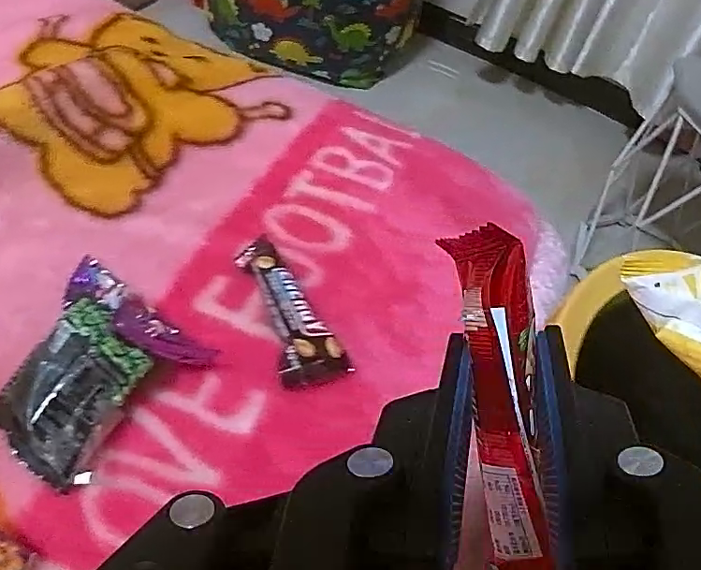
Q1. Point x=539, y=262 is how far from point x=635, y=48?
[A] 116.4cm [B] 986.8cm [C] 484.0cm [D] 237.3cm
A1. A

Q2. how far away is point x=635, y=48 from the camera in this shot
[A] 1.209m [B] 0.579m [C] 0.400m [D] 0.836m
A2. A

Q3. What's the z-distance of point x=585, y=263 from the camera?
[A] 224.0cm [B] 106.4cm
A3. B

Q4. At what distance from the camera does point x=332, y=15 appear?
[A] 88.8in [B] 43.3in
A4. B

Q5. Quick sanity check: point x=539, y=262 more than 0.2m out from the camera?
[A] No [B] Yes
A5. B

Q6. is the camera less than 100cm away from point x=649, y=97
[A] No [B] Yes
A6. A

